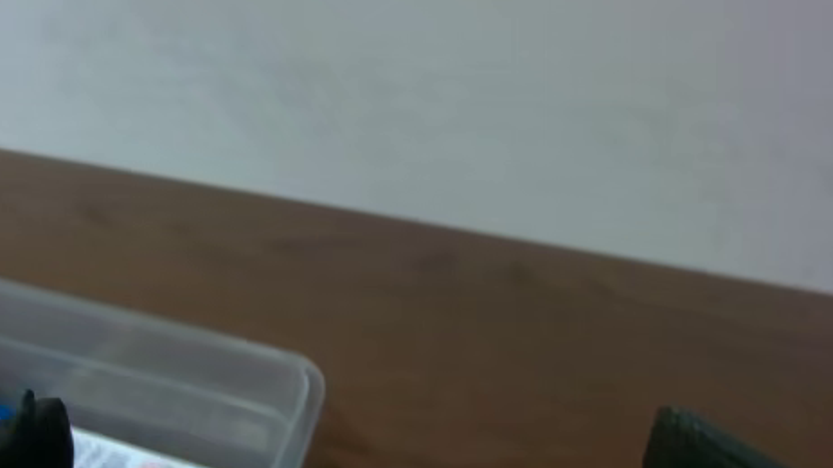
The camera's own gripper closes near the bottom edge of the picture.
Input: how far the container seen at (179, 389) from gripper fingers
(in cm) A rough figure will do. Format: JSON
Output: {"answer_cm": 21}
